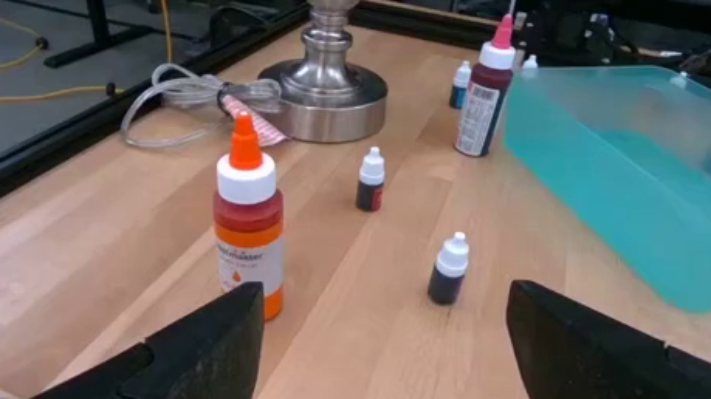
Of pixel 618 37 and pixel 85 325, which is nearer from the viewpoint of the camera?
pixel 85 325

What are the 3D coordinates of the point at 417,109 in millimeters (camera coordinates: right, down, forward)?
(66, -96, 541)

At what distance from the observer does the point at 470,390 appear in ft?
0.846

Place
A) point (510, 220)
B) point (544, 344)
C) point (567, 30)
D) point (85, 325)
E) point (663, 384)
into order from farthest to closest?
1. point (567, 30)
2. point (510, 220)
3. point (85, 325)
4. point (544, 344)
5. point (663, 384)

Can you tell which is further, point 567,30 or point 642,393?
point 567,30

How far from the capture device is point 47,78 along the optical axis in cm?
261.5

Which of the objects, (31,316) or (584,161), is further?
(584,161)

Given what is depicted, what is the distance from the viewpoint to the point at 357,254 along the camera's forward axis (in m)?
0.338

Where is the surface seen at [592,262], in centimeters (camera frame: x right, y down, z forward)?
(16.8, 4.5, 35.6)

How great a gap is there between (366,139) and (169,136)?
177mm

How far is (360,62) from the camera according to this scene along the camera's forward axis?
64.2cm

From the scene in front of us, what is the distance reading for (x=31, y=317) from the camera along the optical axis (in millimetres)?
267

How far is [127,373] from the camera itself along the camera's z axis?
0.204 ft

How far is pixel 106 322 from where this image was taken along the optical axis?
0.886 ft

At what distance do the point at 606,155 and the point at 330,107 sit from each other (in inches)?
8.79

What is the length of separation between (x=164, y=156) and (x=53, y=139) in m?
0.083

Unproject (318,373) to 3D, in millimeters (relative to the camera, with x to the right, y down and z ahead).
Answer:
(-20, 91, 258)

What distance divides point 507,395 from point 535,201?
19.6cm

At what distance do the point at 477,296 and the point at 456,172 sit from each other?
0.150 metres

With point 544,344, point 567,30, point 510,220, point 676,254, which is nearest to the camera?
point 544,344

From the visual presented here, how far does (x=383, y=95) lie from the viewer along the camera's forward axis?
477 mm

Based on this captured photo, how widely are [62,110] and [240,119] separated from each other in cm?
252.0

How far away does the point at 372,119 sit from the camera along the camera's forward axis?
0.471 meters
